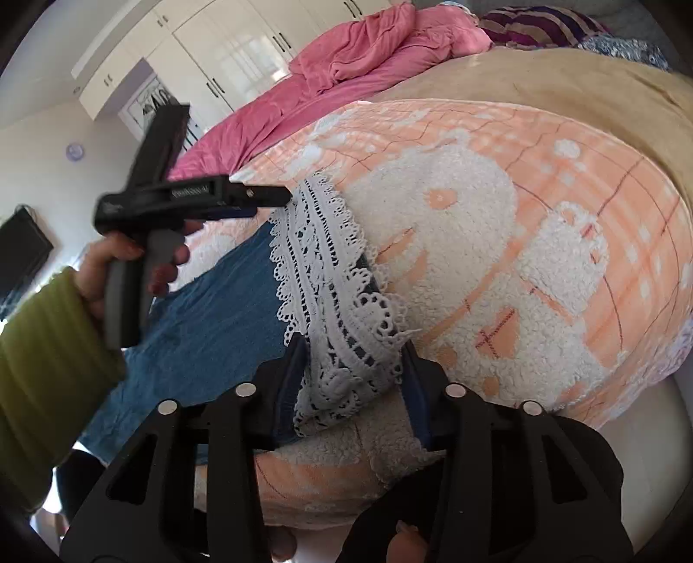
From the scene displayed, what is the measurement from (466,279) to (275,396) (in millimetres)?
101

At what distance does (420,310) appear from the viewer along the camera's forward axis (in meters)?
0.13

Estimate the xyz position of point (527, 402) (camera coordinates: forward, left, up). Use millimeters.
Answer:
(65, -59, -41)

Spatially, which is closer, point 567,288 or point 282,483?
point 567,288

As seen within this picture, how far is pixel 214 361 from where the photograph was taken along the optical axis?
0.18m

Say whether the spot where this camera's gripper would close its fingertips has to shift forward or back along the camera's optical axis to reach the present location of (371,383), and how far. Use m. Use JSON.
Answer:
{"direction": "back", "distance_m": 0.023}

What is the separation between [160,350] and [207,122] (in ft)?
9.38

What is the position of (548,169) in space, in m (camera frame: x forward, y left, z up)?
(0.129, -0.134, 0.071)

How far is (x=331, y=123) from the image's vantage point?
1.743ft

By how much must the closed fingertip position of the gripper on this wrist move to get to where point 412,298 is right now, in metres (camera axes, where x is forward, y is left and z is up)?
(0.003, -0.032, 0.025)

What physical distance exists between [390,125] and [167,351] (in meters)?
0.40

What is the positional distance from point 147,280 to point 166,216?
5.8cm

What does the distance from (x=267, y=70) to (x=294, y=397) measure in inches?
114.39

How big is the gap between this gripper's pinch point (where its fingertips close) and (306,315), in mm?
33

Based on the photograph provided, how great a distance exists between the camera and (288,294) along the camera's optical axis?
0.557ft

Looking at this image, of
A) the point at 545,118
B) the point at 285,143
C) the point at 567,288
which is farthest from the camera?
the point at 285,143

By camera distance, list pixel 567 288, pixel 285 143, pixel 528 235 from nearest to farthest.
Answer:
pixel 567 288, pixel 528 235, pixel 285 143

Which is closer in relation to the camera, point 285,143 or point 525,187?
point 525,187

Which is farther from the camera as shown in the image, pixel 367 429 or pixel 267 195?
pixel 267 195

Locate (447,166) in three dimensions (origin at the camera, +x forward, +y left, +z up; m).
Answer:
(0.192, -0.081, 0.089)

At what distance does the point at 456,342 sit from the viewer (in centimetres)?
11.0

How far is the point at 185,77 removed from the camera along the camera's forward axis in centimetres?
176.3

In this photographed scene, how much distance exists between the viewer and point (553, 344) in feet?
0.29

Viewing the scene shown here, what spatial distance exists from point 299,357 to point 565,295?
0.406ft

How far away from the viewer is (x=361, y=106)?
530mm

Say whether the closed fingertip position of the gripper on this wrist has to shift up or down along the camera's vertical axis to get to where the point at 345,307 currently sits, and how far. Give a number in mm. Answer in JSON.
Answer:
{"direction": "up", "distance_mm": 23}

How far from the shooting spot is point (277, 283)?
18.5cm
